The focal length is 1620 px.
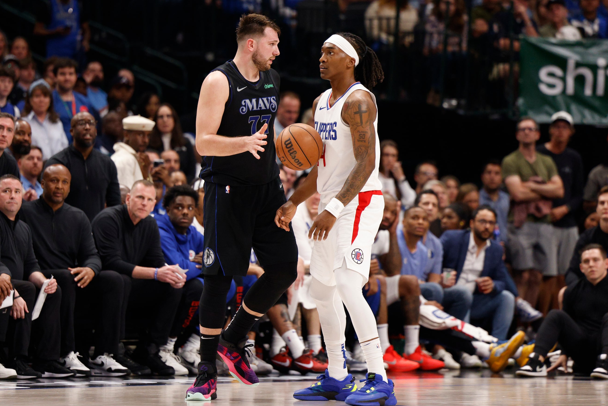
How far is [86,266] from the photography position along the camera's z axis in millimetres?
14845

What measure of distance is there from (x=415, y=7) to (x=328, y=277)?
612 inches

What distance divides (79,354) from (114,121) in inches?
199

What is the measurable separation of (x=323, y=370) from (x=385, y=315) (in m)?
1.23

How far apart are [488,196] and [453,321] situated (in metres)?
4.59

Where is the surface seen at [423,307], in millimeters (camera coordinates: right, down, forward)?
(1315, 1151, 17901)

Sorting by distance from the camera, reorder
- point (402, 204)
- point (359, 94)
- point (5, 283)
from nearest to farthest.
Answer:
1. point (359, 94)
2. point (5, 283)
3. point (402, 204)

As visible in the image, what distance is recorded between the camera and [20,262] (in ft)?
46.6

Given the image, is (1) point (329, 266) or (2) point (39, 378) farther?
(2) point (39, 378)

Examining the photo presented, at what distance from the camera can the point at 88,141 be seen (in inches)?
648

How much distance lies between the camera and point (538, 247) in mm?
21393

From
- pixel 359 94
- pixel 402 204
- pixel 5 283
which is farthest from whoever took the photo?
pixel 402 204

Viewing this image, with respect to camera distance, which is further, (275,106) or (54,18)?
(54,18)

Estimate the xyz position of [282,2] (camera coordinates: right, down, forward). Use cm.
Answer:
(-35, -322, 2605)

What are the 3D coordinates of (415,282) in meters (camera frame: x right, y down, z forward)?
(1.20, 0.85, 17.40)

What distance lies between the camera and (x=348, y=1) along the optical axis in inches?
1069

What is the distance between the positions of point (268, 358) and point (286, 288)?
6298 millimetres

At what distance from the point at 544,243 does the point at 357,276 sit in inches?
457

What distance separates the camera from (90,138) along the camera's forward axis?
649 inches

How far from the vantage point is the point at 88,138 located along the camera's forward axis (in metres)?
16.4

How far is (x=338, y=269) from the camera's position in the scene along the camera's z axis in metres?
10.1

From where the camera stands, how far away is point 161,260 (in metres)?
16.0

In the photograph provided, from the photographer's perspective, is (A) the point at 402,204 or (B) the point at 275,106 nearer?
(B) the point at 275,106
